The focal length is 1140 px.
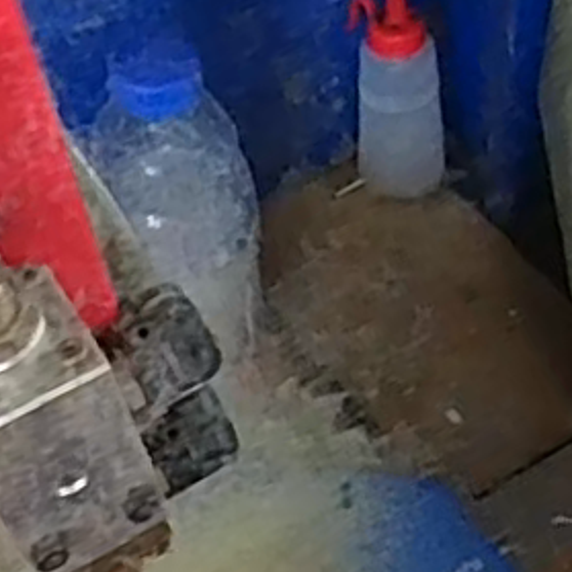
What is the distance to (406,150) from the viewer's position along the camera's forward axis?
2.220 ft

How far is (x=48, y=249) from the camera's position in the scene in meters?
0.249

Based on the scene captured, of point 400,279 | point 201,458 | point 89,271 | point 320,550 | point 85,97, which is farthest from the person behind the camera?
point 400,279

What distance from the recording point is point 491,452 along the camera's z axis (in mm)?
576

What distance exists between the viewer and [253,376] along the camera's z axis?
0.620m

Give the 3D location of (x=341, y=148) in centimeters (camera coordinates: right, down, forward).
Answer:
(3.4, -8.4, 71.5)

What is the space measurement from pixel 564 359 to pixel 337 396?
124 mm

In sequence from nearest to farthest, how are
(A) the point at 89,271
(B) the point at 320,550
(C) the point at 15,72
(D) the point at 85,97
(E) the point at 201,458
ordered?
1. (C) the point at 15,72
2. (A) the point at 89,271
3. (E) the point at 201,458
4. (B) the point at 320,550
5. (D) the point at 85,97

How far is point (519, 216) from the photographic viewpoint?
2.163 feet

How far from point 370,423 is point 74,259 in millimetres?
361

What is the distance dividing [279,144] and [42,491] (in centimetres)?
46.8

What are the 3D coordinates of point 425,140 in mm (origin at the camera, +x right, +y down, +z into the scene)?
(82, -85, 675)

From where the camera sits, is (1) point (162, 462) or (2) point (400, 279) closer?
(1) point (162, 462)

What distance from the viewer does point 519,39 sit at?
0.588m

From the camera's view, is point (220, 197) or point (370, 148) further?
point (370, 148)

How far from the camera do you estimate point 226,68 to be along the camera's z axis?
2.090 feet

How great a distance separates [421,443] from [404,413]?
0.077 feet

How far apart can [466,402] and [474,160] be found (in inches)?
6.85

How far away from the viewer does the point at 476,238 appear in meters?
0.667

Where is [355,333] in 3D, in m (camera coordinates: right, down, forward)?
(0.039, 0.026, 0.636)

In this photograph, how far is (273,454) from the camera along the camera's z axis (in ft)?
1.916

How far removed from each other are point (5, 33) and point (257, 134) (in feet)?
1.500
